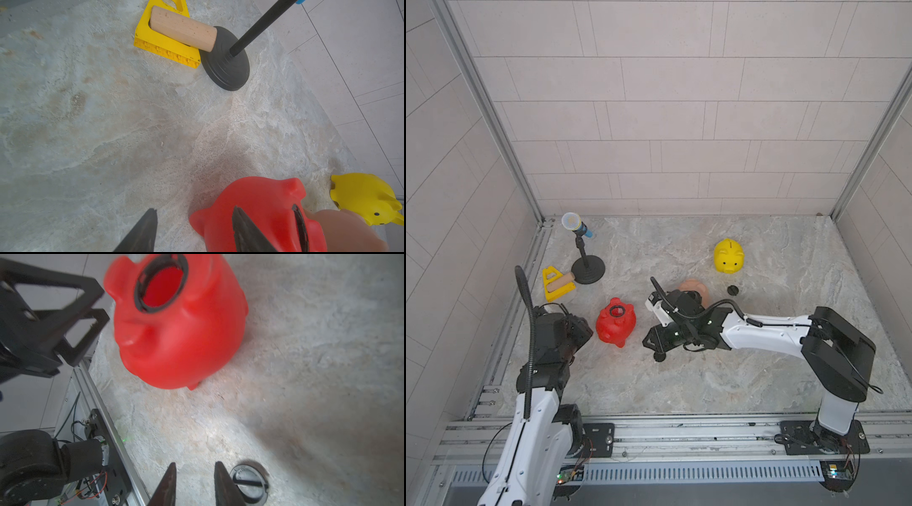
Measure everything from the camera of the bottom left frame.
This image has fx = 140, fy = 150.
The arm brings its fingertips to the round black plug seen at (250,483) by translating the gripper 54 mm to the right, 54 mm down and 24 mm forward.
